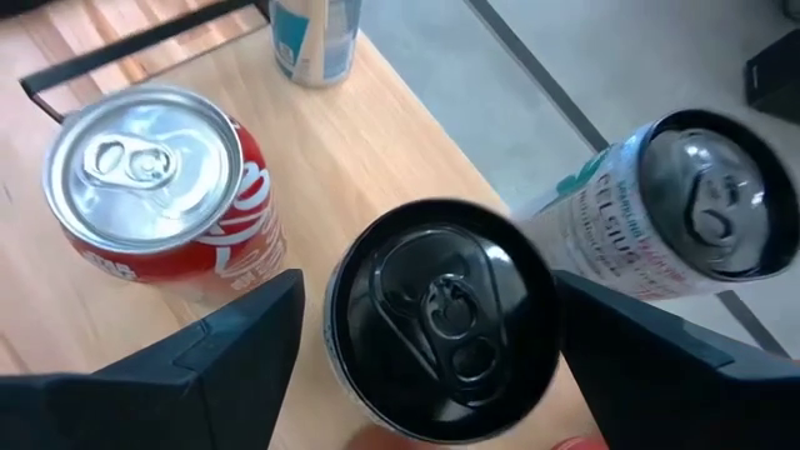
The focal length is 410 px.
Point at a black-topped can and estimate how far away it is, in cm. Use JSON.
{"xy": [443, 301], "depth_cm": 9.2}
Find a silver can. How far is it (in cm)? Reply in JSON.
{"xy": [668, 224], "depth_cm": 11.0}
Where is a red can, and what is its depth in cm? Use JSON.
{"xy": [159, 186], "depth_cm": 12.0}
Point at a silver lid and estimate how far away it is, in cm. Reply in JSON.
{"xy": [143, 166], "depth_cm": 12.0}
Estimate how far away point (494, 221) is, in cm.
9.9
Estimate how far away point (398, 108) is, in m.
0.29
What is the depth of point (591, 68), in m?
1.69
